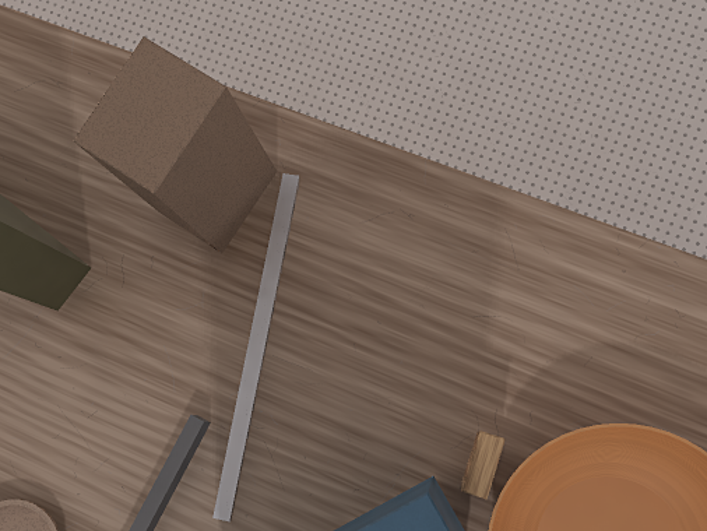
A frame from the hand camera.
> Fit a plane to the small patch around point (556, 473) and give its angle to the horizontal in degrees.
40 degrees
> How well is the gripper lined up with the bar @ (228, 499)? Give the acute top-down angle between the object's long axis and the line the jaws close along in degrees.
79 degrees
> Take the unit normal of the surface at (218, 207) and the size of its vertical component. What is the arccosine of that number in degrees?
90 degrees
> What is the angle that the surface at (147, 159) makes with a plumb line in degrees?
90 degrees
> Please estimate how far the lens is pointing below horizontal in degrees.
77 degrees
